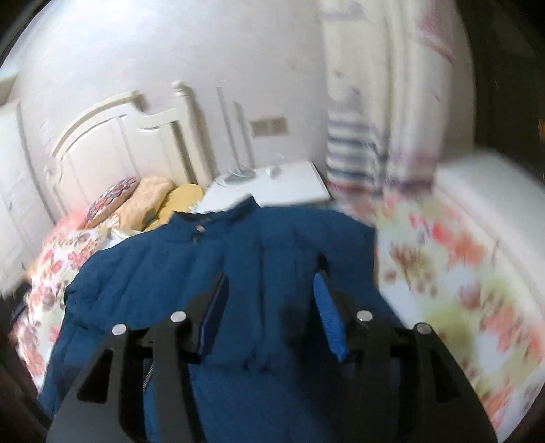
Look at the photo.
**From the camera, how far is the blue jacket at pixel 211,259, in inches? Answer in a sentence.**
Relative to the camera, the blue jacket at pixel 211,259 sits at a depth of 11.7 inches.

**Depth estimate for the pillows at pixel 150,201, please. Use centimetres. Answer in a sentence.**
The z-distance from the camera to the pillows at pixel 150,201 is 85.0 centimetres.

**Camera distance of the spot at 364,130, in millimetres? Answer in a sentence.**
The camera sees the spot at 364,130 at a depth of 629 millimetres.

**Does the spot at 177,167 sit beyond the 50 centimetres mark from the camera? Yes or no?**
Yes.

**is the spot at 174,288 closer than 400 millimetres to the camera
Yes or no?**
Yes.

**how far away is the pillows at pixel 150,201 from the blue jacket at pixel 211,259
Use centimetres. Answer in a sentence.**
The distance separating the blue jacket at pixel 211,259 and the pillows at pixel 150,201 is roughly 74.3 centimetres.

